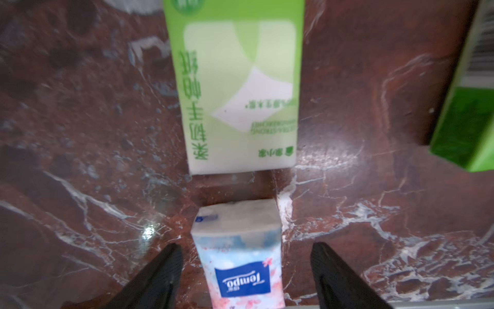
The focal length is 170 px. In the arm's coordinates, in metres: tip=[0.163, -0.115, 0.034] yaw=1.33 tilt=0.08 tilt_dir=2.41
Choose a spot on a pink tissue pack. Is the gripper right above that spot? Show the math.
Pink tissue pack: pixel (238, 256)
Going straight down, the gripper lands at: (245, 241)
Gap right in the image ≈ -0.005 m
Gap up in the image ≈ -0.010 m
Image right, in the arm's axes = (cos(yaw), sin(yaw)) = (cos(1.33), sin(1.33)) = (0.238, 0.971)
Image up, in the arm's axes = (-sin(yaw), cos(yaw)) = (-0.971, 0.238)
Move = gap right * image right + gap up * image up = -0.005 * (0.238, 0.971) + (-0.010) * (-0.971, 0.238) = (0.009, -0.007) m
Target = tip + move = (0.163, -0.115) + (0.009, -0.007) = (0.172, -0.122) m
Length of the move = sqrt(0.009^2 + (-0.007)^2) = 0.011 m
Lined up (within 0.02 m)? 0.011 < 0.02, so yes
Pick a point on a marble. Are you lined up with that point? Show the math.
Marble: pixel (80, 134)
Going straight down, the gripper lands at: (245, 241)
Gap right in the image ≈ -0.096 m
Gap up in the image ≈ 0.054 m
Image right, in the arm's axes = (cos(yaw), sin(yaw)) = (cos(1.33), sin(1.33)) = (0.238, 0.971)
Image up, in the arm's axes = (-sin(yaw), cos(yaw)) = (-0.971, 0.238)
Move = gap right * image right + gap up * image up = -0.096 * (0.238, 0.971) + 0.054 * (-0.971, 0.238) = (-0.075, -0.080) m
Target = tip + move = (0.163, -0.115) + (-0.075, -0.080) = (0.088, -0.195) m
Length of the move = sqrt((-0.075)^2 + (-0.080)^2) = 0.110 m
Lined up (within 0.02 m)? 0.110 >= 0.02, so no
